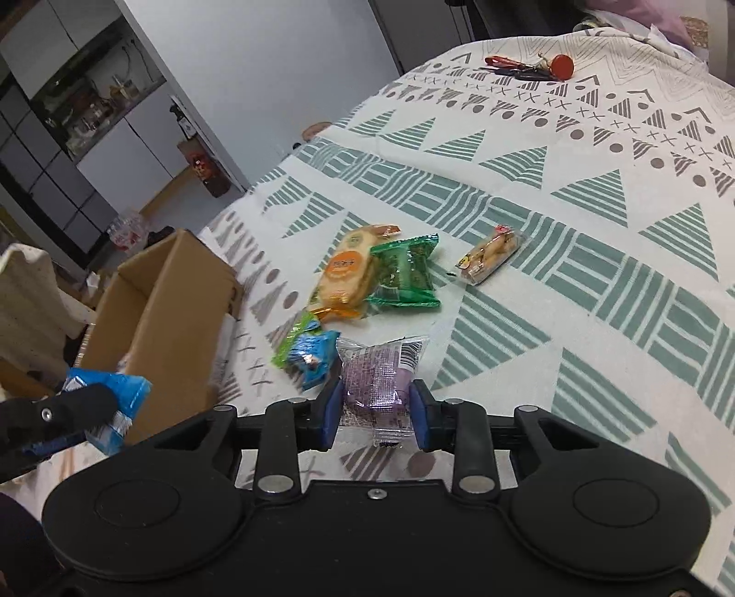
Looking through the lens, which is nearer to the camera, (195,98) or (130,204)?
(195,98)

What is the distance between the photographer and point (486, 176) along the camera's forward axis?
288 mm

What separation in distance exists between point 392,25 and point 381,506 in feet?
5.592

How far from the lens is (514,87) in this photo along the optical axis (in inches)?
14.80

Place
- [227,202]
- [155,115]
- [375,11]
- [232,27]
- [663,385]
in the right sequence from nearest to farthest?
1. [663,385]
2. [232,27]
3. [375,11]
4. [227,202]
5. [155,115]

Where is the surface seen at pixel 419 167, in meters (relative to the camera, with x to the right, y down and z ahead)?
(0.044, -0.140, 0.339)

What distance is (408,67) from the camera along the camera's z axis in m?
1.355

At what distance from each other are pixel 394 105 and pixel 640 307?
0.433 meters

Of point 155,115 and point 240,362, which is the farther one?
point 155,115

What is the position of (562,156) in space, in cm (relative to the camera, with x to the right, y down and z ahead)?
(17.3, -13.6, 26.7)

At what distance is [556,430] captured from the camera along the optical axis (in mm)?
77

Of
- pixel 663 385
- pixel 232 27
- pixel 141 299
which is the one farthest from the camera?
pixel 232 27

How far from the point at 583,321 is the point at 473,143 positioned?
0.233 metres

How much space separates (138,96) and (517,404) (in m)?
2.669

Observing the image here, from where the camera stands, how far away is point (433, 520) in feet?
0.158

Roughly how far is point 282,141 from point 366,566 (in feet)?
4.967

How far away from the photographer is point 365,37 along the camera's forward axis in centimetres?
121.8

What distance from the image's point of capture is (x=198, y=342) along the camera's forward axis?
0.255 metres

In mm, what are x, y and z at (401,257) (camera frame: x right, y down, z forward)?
(17, -31, 239)

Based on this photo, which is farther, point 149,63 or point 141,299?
point 149,63

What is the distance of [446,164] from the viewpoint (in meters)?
0.322

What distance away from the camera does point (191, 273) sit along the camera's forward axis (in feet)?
0.874

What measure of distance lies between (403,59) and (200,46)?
92.4cm
